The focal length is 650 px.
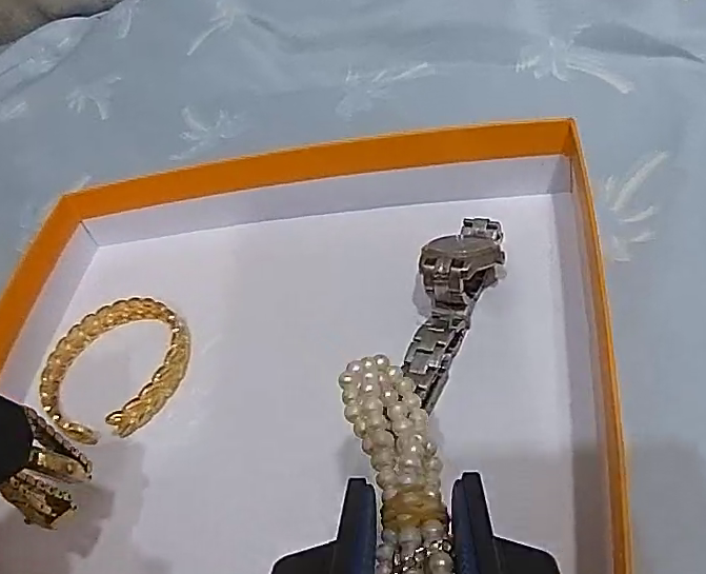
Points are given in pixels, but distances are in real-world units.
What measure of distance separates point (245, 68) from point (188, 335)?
0.562 feet

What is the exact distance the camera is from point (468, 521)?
0.330ft

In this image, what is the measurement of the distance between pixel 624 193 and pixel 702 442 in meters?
0.10

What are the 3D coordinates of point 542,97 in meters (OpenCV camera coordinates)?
(0.078, -0.080, 0.257)

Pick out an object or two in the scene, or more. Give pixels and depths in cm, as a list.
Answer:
- silver watch (452, 297): 19.2 cm

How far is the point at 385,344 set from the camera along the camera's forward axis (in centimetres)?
19.8

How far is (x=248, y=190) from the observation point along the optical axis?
0.24m

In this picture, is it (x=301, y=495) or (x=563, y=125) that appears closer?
(x=301, y=495)

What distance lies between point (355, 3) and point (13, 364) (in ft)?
0.77

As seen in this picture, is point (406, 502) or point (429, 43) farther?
point (429, 43)

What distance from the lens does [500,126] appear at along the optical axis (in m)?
0.21

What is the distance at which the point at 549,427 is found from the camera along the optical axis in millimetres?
164

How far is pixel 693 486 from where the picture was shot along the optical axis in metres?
0.14

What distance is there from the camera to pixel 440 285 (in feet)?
0.64

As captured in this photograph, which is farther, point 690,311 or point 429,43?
point 429,43

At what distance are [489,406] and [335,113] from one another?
16.8cm

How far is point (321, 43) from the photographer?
0.32m

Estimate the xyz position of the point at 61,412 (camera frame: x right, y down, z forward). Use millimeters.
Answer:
(-106, 43, 216)
